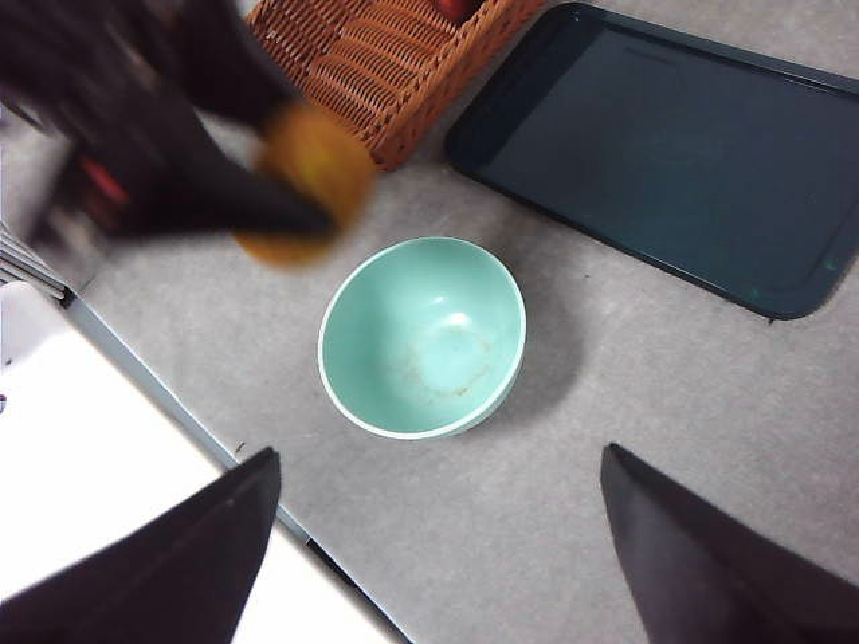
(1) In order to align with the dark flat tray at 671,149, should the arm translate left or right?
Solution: Right.
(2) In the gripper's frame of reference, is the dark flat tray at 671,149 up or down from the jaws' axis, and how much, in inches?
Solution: Up: 1.3 in.
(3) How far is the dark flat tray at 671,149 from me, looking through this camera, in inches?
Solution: Roughly 15.3 in.
